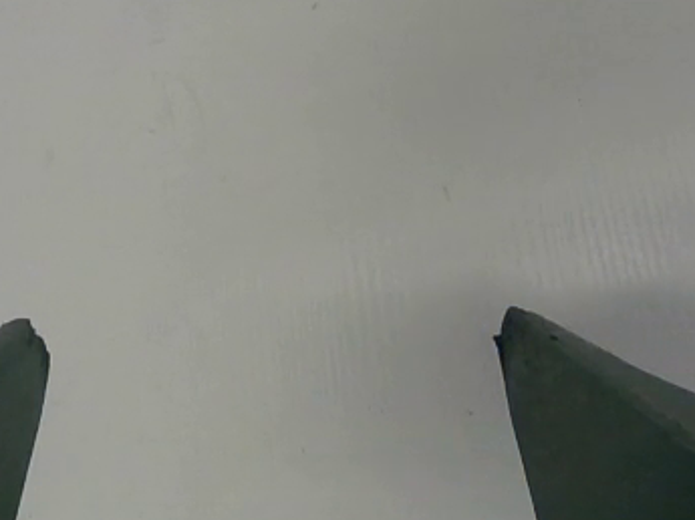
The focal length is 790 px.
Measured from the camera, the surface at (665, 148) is 10.8 inches away.
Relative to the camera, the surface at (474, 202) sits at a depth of 11.8 inches.
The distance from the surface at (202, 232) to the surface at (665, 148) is 7.5 inches.
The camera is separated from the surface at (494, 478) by 11.6 inches.
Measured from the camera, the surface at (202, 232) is 13.7 inches away.
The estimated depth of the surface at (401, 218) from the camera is 12.2 inches.
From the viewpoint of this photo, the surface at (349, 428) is 12.5 inches away.
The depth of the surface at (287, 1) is 13.1 inches.
